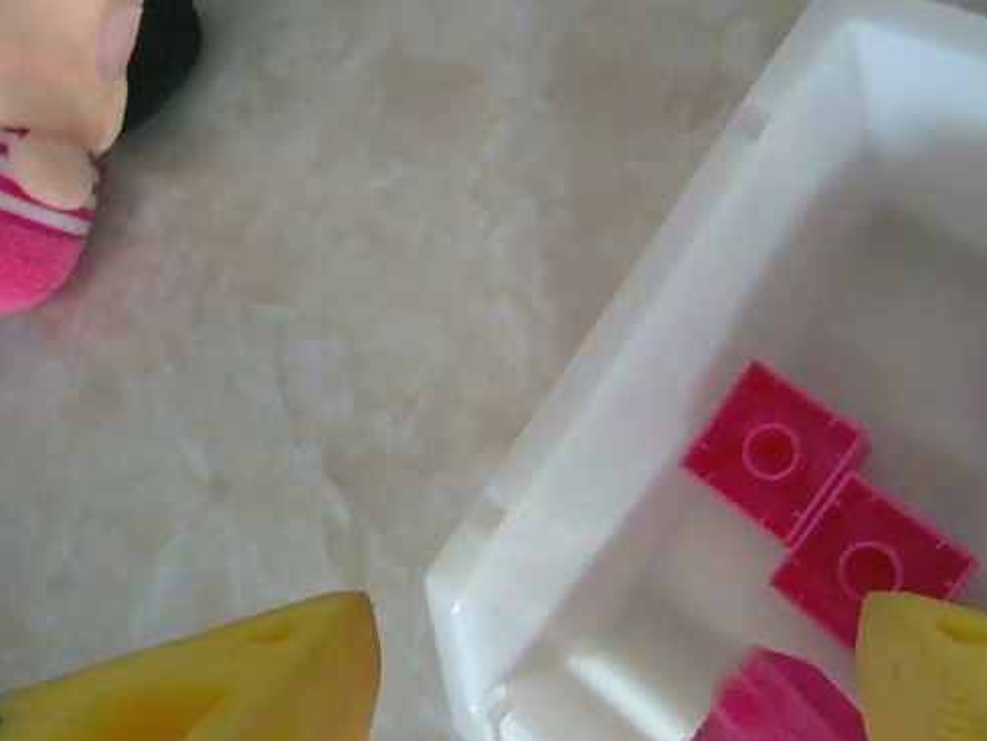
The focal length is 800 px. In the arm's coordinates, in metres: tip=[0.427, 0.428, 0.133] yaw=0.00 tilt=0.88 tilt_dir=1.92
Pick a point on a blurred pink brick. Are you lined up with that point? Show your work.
Blurred pink brick: at (771, 739)
Where the gripper would land if lowered straight down: (799, 631)
Error right in the picture ≈ 0.002 m
Error up in the picture ≈ -0.018 m
Picture right, in the arm's axes = (cos(yaw), sin(yaw)) = (cos(0.00), sin(0.00)) = (1.000, 0.000)
Picture up, in the arm's axes = (-sin(yaw), cos(yaw)) = (0.000, 1.000)
Move = error right × picture right + error up × picture up = 0.002 × (1.000, 0.000) + (-0.018) × (0.000, 1.000) = (0.002, -0.018) m
New position = tip + move = (0.427, 0.428) + (0.002, -0.018) = (0.429, 0.410) m
Length of the move = √(0.002² + (-0.018)²) = 0.018 m
Lined up (within 0.02 m)? 0.018 < 0.02, so yes
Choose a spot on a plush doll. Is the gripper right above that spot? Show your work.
Plush doll: at (47, 61)
Where the gripper would land if lowered straight down: (799, 631)
Error right in the picture ≈ -0.245 m
Error up in the picture ≈ 0.199 m
Picture right, in the arm's axes = (cos(yaw), sin(yaw)) = (cos(0.00), sin(0.00)) = (1.000, 0.000)
Picture up, in the arm's axes = (-sin(yaw), cos(yaw)) = (0.000, 1.000)
Move = error right × picture right + error up × picture up = -0.245 × (1.000, 0.000) + 0.199 × (0.000, 1.000) = (-0.245, 0.199) m
New position = tip + move = (0.427, 0.428) + (-0.245, 0.199) = (0.182, 0.627) m
Length of the move = √((-0.245)² + 0.199²) = 0.316 m
Lined up (within 0.02 m)? 0.316 ≥ 0.02, so no
